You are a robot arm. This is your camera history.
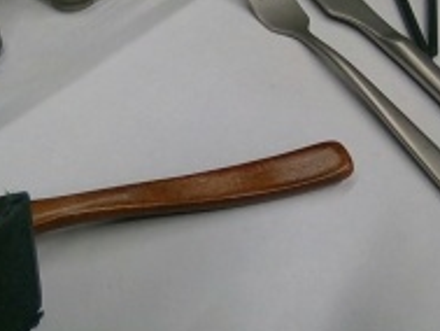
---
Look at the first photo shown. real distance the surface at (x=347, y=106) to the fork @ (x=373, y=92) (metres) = 0.01
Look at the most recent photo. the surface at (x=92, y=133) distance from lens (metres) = 0.18
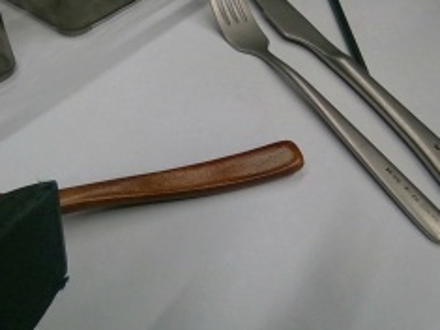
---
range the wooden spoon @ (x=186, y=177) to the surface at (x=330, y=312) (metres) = 0.07
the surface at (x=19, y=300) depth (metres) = 0.07
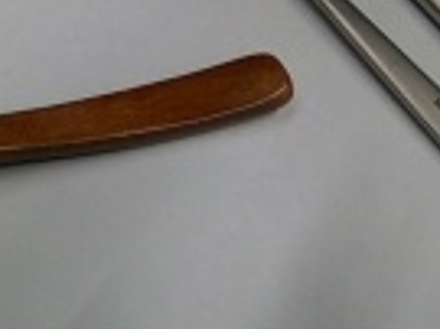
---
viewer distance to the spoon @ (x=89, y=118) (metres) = 0.16
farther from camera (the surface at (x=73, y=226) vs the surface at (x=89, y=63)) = surface at (x=89, y=63)
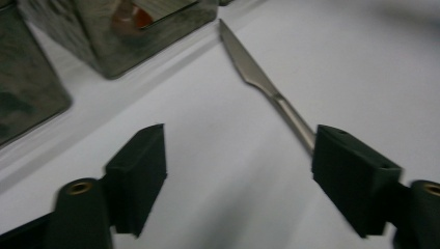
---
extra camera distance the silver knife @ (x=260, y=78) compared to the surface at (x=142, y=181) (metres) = 0.13
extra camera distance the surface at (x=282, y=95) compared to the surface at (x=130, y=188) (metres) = 0.14
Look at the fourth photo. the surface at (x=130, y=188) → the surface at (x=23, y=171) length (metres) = 0.13
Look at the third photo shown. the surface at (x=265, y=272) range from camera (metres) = 0.16
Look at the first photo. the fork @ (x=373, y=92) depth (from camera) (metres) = 0.20
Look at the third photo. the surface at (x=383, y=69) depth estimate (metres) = 0.19
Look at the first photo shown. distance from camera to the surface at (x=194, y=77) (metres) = 0.21
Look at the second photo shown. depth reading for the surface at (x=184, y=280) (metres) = 0.14
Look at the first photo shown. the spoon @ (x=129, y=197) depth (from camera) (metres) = 0.16
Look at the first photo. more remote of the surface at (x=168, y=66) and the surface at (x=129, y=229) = surface at (x=168, y=66)
